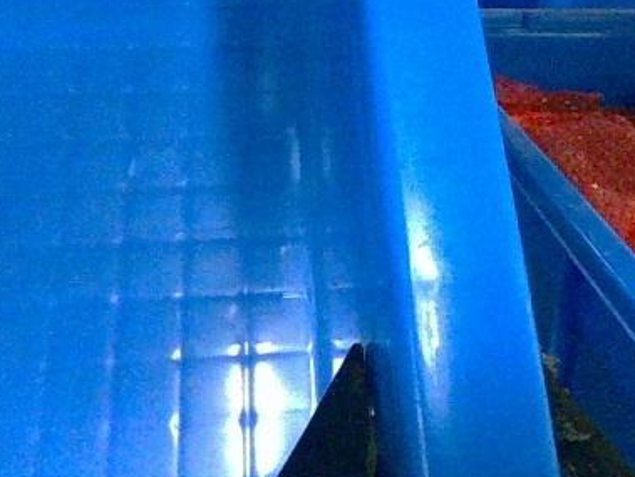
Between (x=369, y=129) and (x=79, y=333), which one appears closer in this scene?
(x=369, y=129)

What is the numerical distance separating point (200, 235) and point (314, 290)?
0.152 feet

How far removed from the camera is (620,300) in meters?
0.241

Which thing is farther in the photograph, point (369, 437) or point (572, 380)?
point (572, 380)

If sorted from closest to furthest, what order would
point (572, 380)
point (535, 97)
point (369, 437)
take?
point (369, 437) < point (572, 380) < point (535, 97)

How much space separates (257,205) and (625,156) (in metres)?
0.369

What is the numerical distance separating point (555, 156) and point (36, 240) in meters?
0.392

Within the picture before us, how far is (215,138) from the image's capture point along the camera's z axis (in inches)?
10.14

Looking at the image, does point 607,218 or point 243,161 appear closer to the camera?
point 243,161

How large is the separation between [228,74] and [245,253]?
0.241 feet

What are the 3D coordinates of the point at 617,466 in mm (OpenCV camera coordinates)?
(33, 25, 72)

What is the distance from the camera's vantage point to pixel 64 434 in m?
0.220

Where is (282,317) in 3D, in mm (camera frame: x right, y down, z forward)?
(-12, 28, 242)

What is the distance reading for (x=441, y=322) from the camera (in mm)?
74

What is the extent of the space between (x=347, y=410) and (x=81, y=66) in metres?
0.224

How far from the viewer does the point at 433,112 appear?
82 mm

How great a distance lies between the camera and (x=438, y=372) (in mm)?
72

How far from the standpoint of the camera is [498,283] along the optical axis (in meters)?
0.076

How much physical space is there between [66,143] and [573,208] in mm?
208

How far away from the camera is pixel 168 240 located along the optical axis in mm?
243

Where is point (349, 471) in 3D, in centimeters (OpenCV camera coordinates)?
(0.4, 2.5, 7.5)

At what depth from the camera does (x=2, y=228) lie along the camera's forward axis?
24.6cm

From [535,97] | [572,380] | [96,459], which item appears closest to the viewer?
[96,459]
